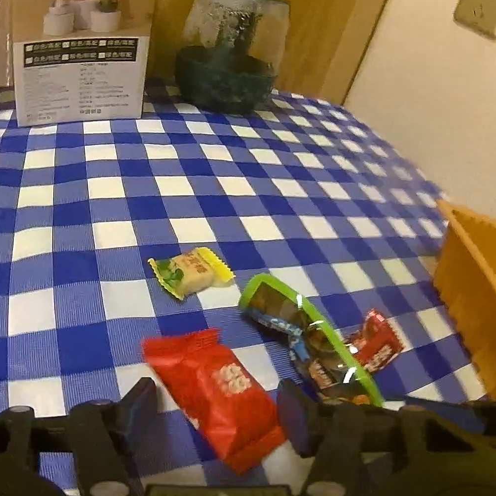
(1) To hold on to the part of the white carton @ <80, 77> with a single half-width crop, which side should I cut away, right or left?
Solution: right
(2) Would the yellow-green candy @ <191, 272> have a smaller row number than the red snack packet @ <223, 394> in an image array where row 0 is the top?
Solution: yes
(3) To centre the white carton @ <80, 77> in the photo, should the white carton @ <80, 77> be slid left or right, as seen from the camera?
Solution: right
